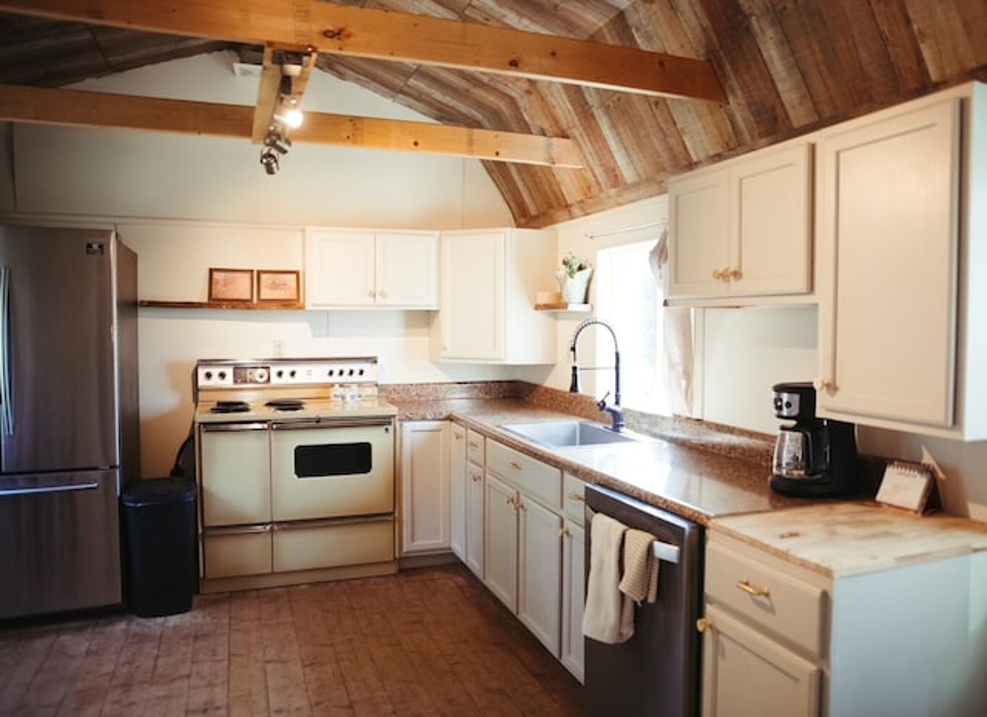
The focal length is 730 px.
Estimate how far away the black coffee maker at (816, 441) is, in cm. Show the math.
Opposite edges: (810, 382), (810, 497)
Physical size: about 37.1 cm
Size in the image = 497 - 382 = 115 px
Depth = focal length * physical size / size in the image = 730 * 37.1 / 115 = 235.5 cm
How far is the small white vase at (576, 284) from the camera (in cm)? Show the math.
Opposite edges: (578, 271), (578, 304)
Physical size: about 19.0 cm
Size in the image = 304 - 271 = 33 px
Depth = focal length * physical size / size in the image = 730 * 19.0 / 33 = 420.3 cm
